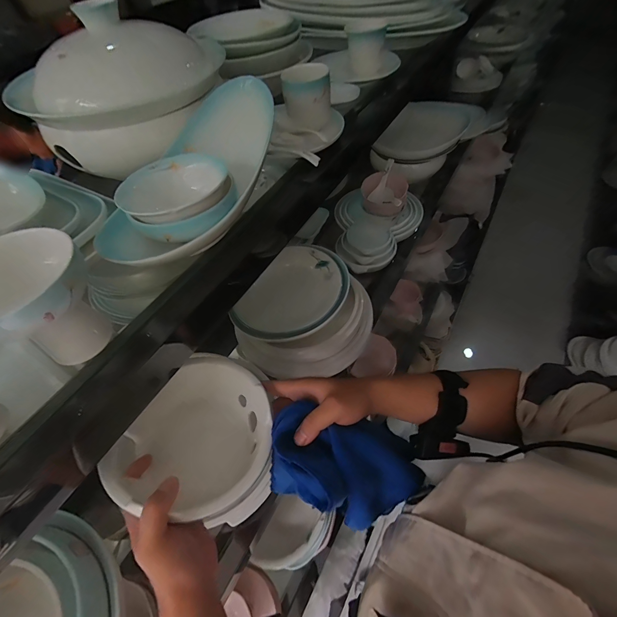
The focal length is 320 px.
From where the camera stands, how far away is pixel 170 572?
10.92 inches

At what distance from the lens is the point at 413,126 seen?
42.82 inches

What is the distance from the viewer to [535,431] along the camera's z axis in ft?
1.132

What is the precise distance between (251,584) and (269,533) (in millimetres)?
121

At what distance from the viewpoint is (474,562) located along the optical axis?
0.766ft

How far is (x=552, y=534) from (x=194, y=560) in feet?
0.966

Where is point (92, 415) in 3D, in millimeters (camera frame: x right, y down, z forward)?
(-242, 120, 358)

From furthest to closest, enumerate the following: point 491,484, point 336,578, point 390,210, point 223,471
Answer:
point 336,578
point 390,210
point 223,471
point 491,484

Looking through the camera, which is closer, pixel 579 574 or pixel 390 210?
pixel 579 574

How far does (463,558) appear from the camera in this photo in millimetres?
249

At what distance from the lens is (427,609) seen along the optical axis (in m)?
0.268

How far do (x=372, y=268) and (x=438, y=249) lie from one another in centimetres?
42.4

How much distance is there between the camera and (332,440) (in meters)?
0.353

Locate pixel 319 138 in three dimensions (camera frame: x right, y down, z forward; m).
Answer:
(0.016, -0.257, 0.482)

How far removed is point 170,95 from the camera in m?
0.492

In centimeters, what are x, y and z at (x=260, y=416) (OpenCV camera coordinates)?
(-5.9, 13.2, 39.1)

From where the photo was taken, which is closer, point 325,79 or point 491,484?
point 491,484

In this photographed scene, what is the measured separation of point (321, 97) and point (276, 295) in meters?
0.339

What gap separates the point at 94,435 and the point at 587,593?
0.423m

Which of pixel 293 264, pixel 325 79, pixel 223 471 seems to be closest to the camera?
pixel 223 471

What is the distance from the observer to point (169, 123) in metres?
0.508

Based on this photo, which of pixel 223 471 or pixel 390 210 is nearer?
pixel 223 471

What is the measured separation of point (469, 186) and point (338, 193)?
497mm
